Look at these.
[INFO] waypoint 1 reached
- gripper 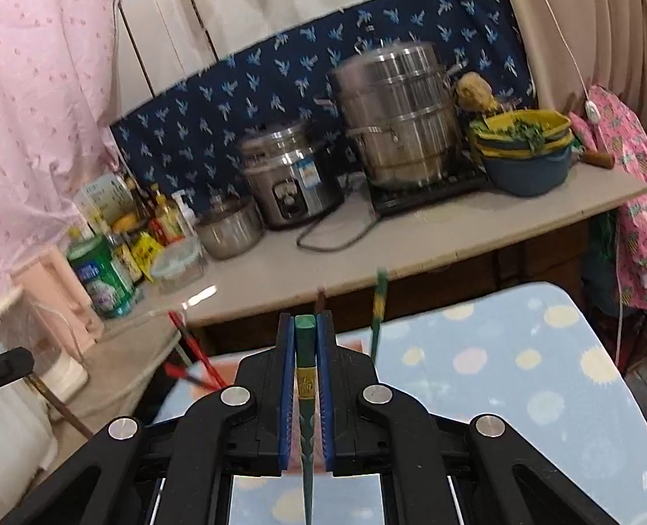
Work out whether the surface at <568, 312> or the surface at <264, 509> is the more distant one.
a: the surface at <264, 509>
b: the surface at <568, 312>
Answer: b
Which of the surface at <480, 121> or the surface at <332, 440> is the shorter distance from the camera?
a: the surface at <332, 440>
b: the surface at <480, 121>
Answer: a
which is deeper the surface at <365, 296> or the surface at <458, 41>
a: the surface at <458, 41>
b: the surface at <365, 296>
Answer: a
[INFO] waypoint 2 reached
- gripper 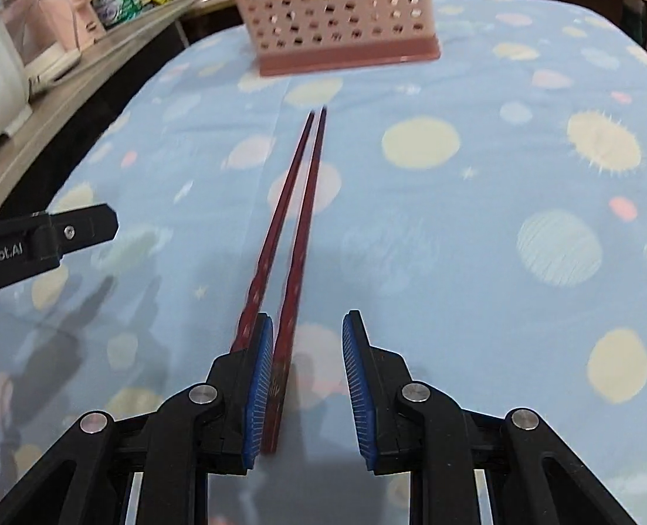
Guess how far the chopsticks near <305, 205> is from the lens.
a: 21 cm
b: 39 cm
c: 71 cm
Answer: a
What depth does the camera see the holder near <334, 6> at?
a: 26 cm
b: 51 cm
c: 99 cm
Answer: a
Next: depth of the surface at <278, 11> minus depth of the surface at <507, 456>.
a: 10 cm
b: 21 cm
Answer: b
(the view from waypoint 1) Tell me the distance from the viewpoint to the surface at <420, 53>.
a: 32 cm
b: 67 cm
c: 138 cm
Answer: b
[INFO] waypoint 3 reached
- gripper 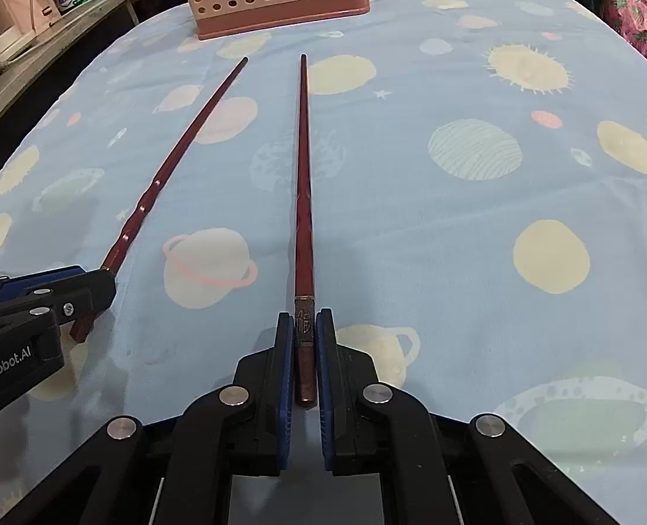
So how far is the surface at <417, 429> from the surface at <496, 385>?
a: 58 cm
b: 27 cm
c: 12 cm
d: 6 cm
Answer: d
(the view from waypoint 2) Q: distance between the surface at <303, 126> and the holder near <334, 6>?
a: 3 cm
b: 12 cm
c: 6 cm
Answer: b
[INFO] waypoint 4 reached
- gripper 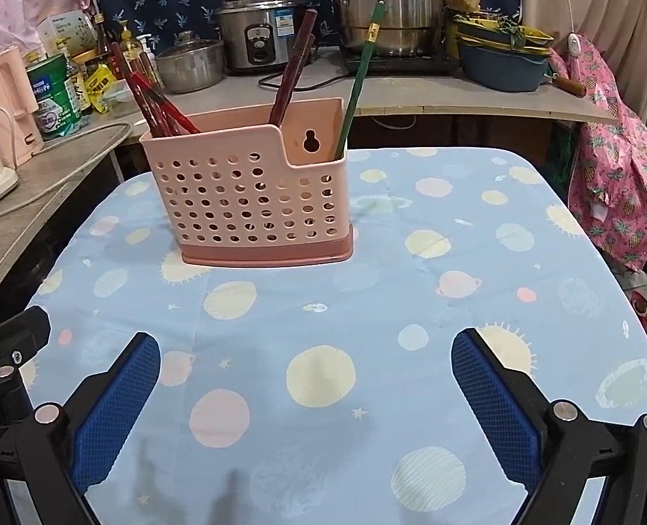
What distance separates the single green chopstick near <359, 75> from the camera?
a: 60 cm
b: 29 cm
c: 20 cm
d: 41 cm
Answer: b
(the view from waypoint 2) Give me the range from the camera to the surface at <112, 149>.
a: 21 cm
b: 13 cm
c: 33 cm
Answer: c
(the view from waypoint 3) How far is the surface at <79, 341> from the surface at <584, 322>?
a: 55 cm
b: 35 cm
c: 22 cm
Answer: c
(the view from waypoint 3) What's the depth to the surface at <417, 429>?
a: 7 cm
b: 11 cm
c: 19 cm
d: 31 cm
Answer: a
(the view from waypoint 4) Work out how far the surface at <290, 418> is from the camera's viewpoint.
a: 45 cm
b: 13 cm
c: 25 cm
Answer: c
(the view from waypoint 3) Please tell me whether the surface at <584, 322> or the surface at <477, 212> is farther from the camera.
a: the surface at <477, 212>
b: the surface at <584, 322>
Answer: a
